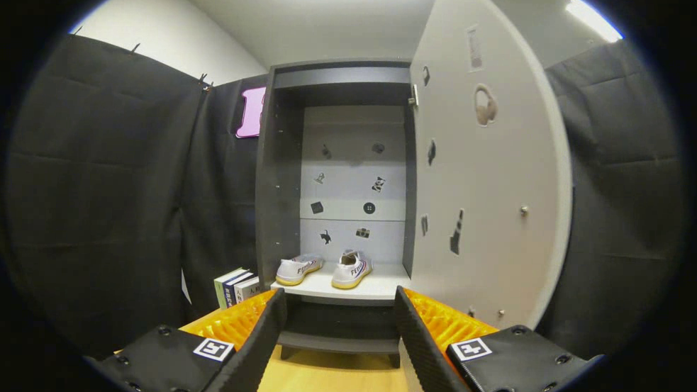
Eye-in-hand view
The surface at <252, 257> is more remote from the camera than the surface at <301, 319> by 30.9 centimeters.
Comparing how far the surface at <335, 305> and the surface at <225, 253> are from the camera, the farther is the surface at <225, 253>.
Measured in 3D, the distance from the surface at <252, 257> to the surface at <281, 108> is 71.3 centimeters.
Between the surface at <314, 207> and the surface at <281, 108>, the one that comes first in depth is the surface at <281, 108>.
